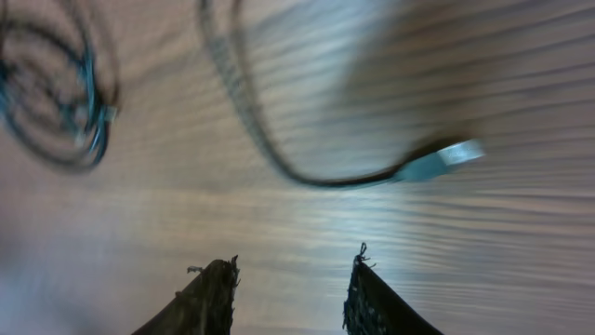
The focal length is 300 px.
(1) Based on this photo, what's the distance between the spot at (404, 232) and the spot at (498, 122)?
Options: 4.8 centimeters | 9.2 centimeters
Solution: 9.2 centimeters
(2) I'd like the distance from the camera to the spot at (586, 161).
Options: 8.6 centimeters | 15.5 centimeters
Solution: 15.5 centimeters
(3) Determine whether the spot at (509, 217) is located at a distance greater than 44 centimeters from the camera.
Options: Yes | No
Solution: No
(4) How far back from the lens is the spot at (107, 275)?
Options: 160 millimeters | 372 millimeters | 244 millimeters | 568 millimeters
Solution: 372 millimeters
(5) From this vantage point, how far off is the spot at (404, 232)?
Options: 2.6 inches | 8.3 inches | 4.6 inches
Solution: 8.3 inches
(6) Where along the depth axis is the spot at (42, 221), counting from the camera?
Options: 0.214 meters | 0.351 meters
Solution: 0.351 meters
